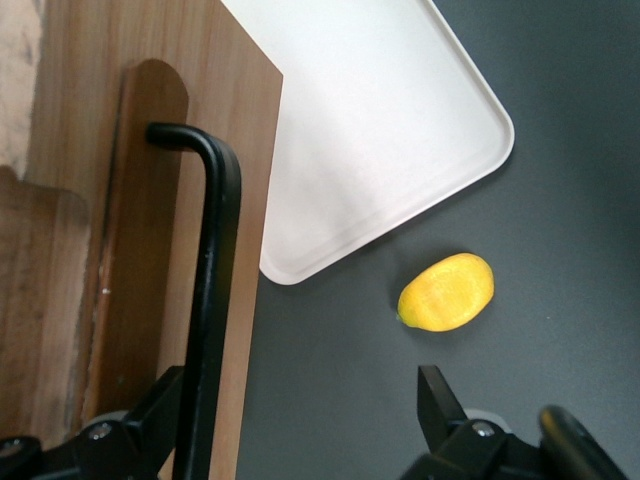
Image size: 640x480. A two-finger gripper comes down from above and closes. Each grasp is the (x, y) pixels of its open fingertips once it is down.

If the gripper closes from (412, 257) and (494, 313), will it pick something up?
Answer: Yes

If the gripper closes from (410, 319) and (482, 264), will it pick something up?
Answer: No

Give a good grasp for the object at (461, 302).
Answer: [[415, 261], [473, 326]]

